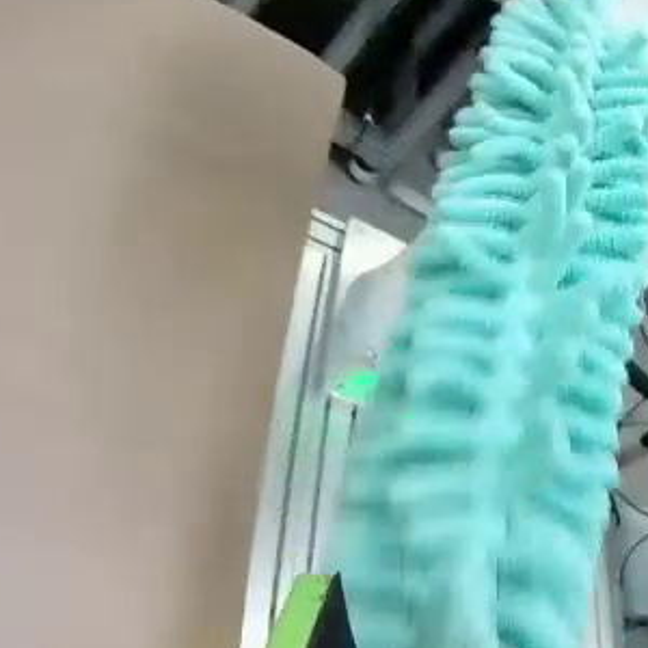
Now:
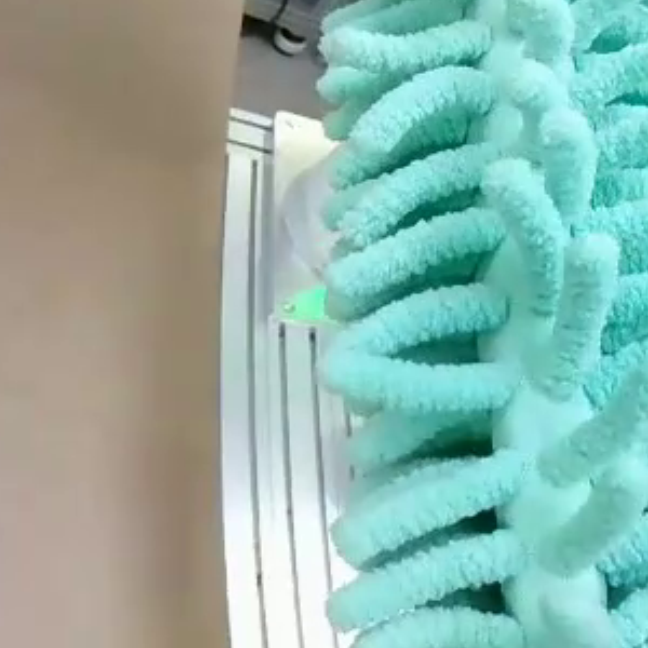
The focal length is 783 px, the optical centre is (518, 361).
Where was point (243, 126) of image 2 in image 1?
[320, 225]
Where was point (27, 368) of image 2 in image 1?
[116, 369]
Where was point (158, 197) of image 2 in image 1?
[246, 260]
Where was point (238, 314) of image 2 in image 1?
[293, 381]
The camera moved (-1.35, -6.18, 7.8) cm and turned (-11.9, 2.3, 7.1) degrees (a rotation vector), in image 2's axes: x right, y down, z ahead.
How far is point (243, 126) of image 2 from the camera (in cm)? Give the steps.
Same point in image 1: (320, 225)
Lens distortion: too large to triangulate
Depth ~ 71.2 cm
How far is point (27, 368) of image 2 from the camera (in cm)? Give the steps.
Same point in image 1: (116, 369)
Lens distortion: too large to triangulate
Depth ~ 38.7 cm
